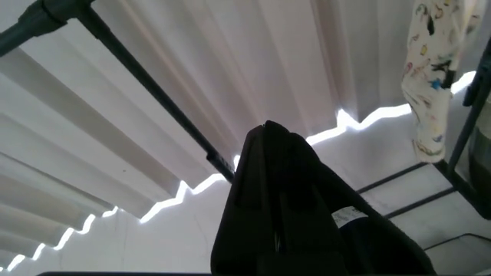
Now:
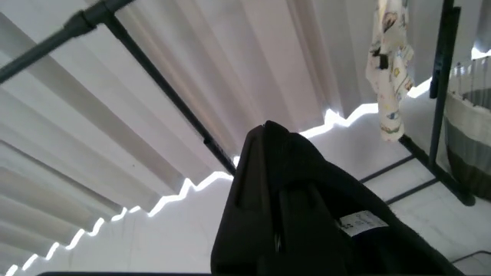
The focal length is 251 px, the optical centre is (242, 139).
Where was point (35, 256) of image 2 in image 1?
[22, 257]
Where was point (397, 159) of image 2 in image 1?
[411, 164]
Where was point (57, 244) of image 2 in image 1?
[43, 245]
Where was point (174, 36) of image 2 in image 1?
[170, 24]
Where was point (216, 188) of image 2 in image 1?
[215, 191]
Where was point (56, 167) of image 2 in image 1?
[37, 169]
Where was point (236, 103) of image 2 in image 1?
[239, 100]
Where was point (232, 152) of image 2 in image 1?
[233, 150]
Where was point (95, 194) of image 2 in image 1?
[83, 194]
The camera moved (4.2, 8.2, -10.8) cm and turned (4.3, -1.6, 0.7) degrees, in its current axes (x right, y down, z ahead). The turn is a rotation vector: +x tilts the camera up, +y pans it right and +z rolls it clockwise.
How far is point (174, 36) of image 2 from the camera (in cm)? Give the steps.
In image 1: (170, 24)
Lens distortion: small
With the camera's turn undone = (170, 24) rotated by (-4.3, 1.6, -0.7) degrees = (178, 48)
Parallax in y = 48 - 36 = 12 px
Pixels from centre = 48 - 139 = -91 px
Depth = (focal length * move down - pixels from centre * move ahead) / parallax = (251 * 8.2 - (-91) * (-10.8)) / 12 = (2058.2 - 982.8) / 12 = 1075.4 / 12 = 89.6 cm
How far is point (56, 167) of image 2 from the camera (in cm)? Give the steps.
In image 1: (37, 169)
Lens distortion: small
With the camera's turn undone = (37, 169) rotated by (-4.3, 1.6, -0.7) degrees = (47, 190)
Parallax in y = 190 - 167 = 23 px
Pixels from centre = 190 - 139 = 51 px
Depth = (focal length * move down - pixels from centre * move ahead) / parallax = (251 * 8.2 - 51 * (-10.8)) / 23 = (2058.2 - (-550.8)) / 23 = 2609 / 23 = 113.4 cm
